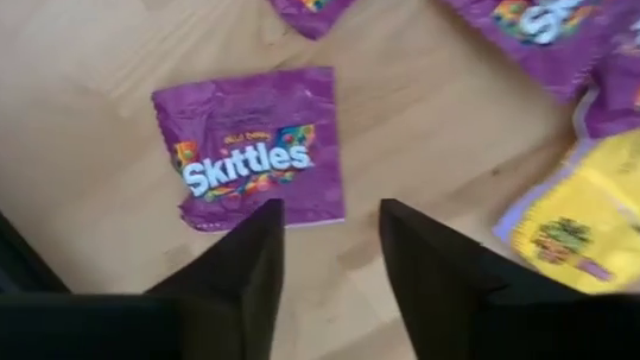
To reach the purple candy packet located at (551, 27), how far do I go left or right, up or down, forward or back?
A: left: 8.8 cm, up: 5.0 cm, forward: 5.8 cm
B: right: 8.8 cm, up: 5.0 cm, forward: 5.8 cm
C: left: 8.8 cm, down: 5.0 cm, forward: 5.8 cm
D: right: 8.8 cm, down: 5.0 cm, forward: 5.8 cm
B: right: 8.8 cm, up: 5.0 cm, forward: 5.8 cm
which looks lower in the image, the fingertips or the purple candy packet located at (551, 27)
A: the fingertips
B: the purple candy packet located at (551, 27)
A: the fingertips
